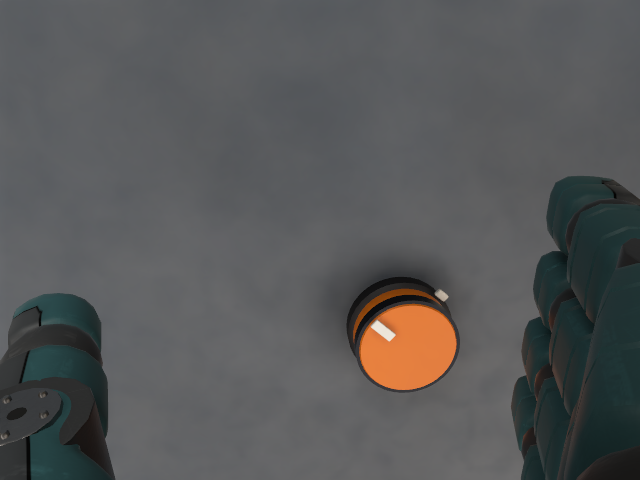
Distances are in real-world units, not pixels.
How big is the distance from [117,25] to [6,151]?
95 mm

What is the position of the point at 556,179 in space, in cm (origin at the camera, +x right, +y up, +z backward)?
(14.4, 3.7, -27.3)

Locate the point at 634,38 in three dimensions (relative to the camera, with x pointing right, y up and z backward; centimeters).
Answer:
(17.6, 11.3, -25.0)

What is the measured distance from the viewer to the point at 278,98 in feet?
0.817

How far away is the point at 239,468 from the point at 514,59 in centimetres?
32.6

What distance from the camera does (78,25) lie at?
232 mm

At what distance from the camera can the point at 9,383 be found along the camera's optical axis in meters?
0.117

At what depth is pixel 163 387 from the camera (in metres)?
0.303

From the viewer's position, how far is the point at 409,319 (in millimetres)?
262

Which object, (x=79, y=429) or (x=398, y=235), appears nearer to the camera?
(x=79, y=429)

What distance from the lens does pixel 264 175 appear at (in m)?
0.262

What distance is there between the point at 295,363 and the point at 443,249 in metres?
0.124

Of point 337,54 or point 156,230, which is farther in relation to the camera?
point 156,230

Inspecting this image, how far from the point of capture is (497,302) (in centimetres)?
29.7

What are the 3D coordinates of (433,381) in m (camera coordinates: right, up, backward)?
(0.070, -0.088, -0.277)

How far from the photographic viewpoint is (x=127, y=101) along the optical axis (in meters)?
0.245

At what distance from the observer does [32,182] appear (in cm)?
25.6

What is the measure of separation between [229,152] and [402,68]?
108 mm

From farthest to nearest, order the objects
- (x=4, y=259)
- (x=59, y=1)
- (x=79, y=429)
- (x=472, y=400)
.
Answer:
1. (x=472, y=400)
2. (x=4, y=259)
3. (x=59, y=1)
4. (x=79, y=429)

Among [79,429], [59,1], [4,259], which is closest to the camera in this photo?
[79,429]

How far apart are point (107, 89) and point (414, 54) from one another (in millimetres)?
169

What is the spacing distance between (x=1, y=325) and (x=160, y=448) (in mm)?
134

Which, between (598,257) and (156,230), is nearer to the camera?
(598,257)
